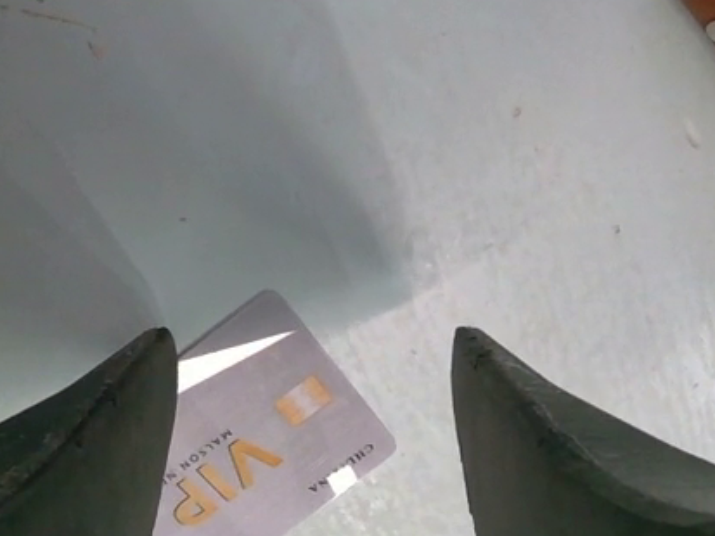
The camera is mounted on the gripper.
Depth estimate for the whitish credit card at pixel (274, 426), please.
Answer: about 167mm
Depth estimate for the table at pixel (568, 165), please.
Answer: about 166mm
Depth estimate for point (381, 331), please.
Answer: about 166mm
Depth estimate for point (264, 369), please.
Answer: about 160mm
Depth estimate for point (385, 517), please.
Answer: about 187mm
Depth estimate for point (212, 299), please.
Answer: about 151mm
